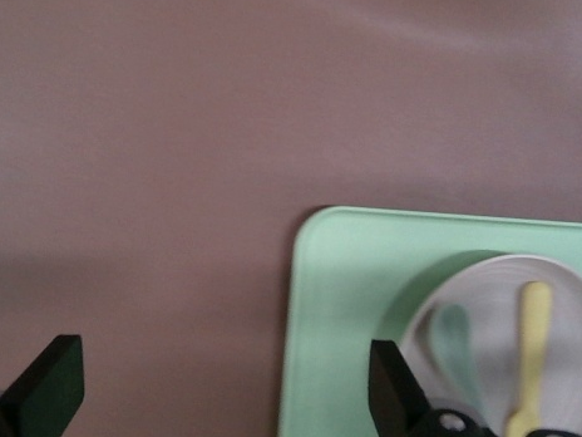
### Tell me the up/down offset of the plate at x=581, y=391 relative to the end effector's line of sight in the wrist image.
down by 5.1 inches

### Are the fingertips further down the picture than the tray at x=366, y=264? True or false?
true

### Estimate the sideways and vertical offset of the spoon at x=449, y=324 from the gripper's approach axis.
right by 6.3 inches; down by 2.6 inches

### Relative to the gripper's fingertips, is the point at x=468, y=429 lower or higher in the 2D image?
lower

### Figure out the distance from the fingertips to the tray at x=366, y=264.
9.1 inches

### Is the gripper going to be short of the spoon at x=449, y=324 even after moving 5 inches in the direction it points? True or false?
true

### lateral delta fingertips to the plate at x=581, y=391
right by 10.9 inches

